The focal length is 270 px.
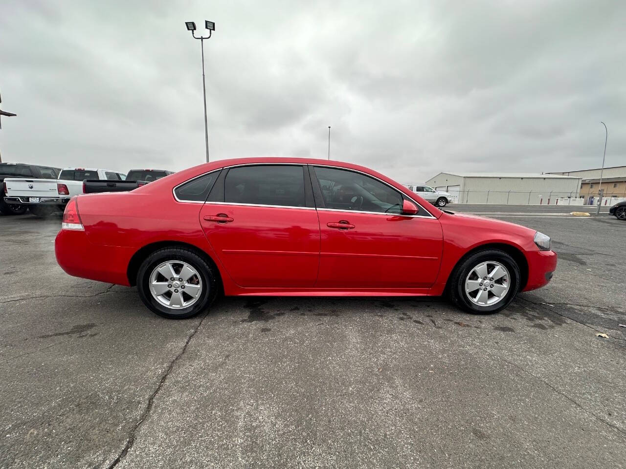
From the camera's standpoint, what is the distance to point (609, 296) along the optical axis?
135 inches

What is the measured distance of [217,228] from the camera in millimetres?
2533

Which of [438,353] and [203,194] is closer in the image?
[438,353]

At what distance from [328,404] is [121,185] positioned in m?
7.44

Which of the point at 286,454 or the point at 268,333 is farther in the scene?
the point at 268,333

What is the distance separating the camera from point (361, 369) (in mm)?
1973

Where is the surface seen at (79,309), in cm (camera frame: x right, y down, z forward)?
(-246, 79, 282)

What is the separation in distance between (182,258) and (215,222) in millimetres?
488

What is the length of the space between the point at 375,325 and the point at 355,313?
0.91 feet

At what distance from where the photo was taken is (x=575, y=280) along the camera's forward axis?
4.05 meters

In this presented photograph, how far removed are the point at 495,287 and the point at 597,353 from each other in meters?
0.88

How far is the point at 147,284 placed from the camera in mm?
2605

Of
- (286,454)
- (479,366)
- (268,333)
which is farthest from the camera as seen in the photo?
(268,333)

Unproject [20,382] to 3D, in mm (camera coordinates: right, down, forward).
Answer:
(-1917, 974, 1753)

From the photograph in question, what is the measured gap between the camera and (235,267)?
2615 mm

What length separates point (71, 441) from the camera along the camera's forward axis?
136cm

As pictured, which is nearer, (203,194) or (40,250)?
(203,194)

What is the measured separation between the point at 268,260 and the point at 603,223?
15800 millimetres

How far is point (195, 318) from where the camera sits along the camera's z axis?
2.70 meters

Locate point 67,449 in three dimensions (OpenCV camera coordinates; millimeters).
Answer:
(-1219, 1068, 1328)

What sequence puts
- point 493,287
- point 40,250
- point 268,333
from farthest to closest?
point 40,250 > point 493,287 > point 268,333

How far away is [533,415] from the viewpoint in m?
1.61

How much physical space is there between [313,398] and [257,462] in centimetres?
48
